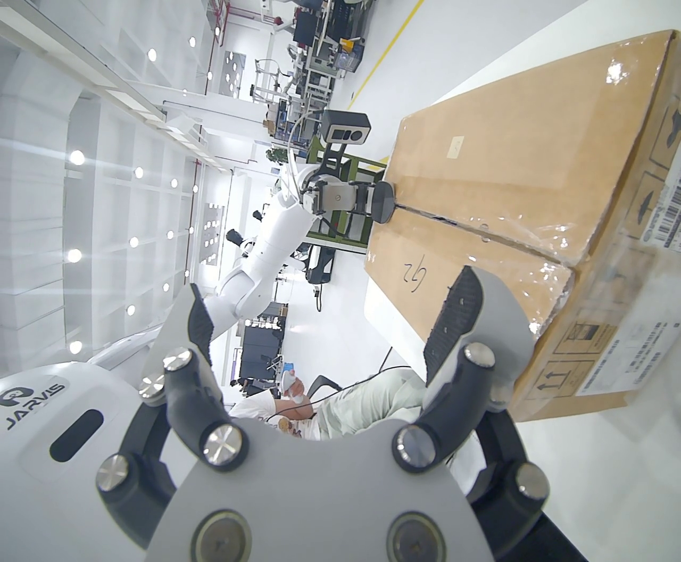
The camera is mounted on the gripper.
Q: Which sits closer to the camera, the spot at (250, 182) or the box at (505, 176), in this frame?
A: The box at (505, 176), by the look of it.
